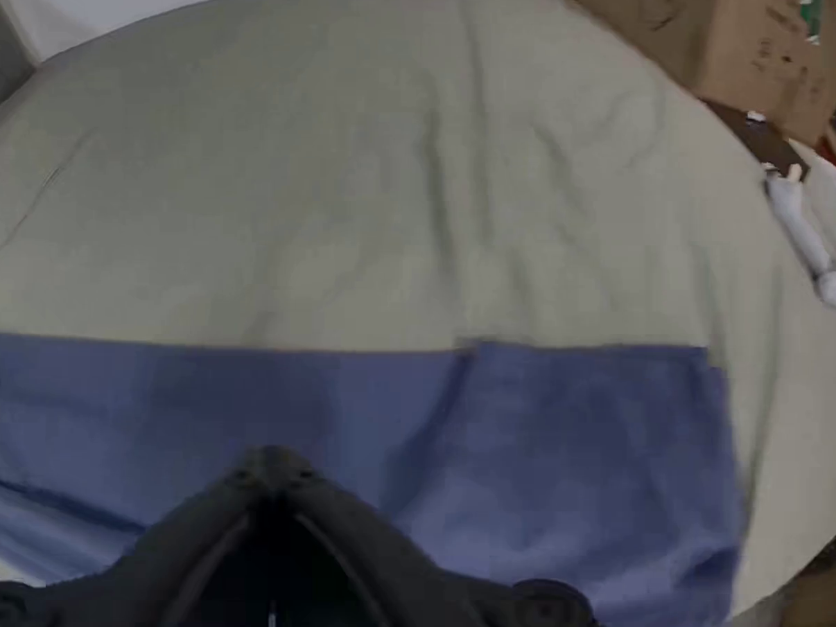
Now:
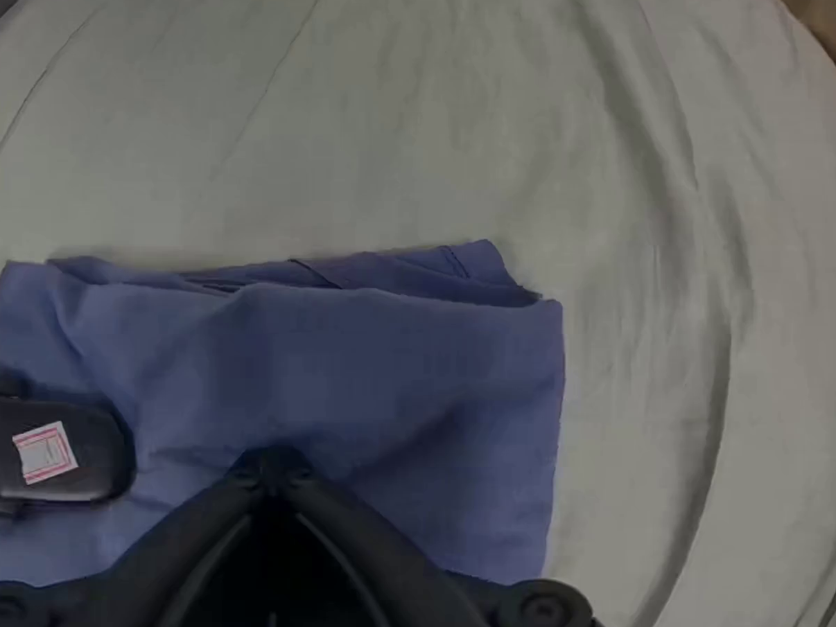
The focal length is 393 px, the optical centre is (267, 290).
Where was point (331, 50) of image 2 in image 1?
[260, 182]
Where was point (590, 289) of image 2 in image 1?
[392, 317]
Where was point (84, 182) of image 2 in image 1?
[96, 255]
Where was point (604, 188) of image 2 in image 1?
[411, 261]
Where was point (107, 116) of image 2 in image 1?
[111, 211]
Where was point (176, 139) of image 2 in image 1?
[160, 234]
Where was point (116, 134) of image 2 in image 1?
[118, 225]
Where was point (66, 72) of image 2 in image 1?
[75, 170]
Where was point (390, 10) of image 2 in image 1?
[301, 153]
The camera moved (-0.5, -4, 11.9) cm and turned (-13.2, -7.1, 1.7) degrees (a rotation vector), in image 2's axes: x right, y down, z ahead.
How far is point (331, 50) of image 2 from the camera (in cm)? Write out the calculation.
In image 1: (260, 182)
Lens distortion: too large to triangulate
Depth by eye ≈ 18.6 cm
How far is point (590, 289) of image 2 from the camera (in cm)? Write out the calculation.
In image 1: (392, 317)
Lens distortion: too large to triangulate
Depth by eye ≈ 10.7 cm
